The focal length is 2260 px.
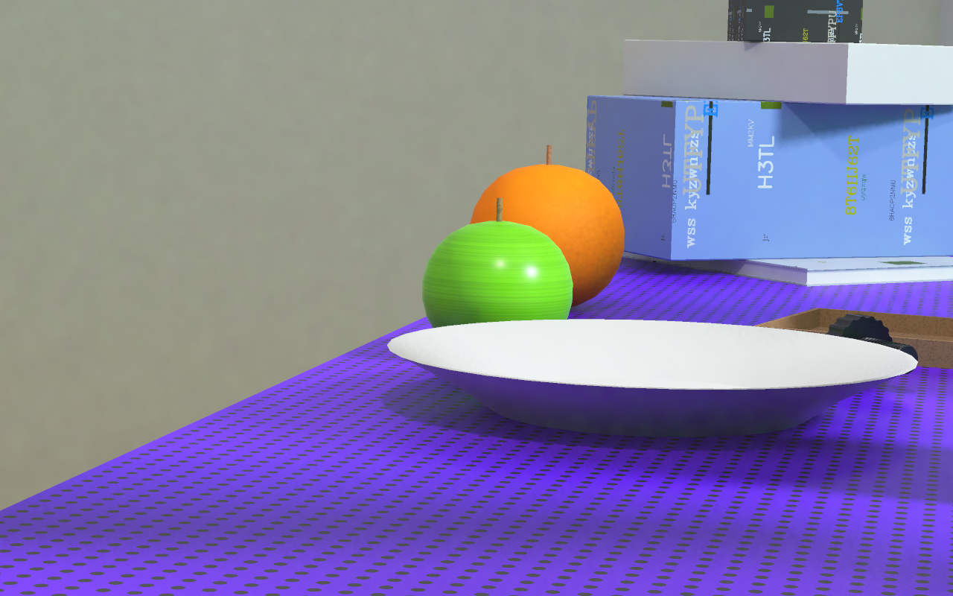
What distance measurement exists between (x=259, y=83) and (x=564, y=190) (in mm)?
3199

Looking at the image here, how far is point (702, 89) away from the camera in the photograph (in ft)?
4.65

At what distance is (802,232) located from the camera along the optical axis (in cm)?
138.5

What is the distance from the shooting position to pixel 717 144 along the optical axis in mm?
1355

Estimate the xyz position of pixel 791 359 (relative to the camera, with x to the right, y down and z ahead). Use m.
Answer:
(0.124, 0.024, 0.891)

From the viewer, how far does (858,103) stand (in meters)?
1.34

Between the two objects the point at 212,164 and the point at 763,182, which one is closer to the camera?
the point at 763,182

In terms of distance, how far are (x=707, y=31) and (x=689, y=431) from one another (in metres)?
4.20

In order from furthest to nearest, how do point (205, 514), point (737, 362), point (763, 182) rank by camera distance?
point (763, 182), point (737, 362), point (205, 514)

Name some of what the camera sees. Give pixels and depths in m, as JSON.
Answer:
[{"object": "box", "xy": [774, 177], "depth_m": 1.373}]

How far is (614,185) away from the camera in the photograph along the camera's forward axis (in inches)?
55.79

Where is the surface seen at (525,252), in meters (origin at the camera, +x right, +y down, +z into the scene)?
(0.020, -0.019, 0.945)

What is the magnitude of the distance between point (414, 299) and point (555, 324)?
3617mm

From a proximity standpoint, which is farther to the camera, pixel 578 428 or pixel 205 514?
pixel 578 428

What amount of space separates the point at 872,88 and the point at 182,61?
9.720ft

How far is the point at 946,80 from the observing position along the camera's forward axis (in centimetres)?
139.4

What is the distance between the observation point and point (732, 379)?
88.9cm

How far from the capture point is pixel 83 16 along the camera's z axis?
4.06 m
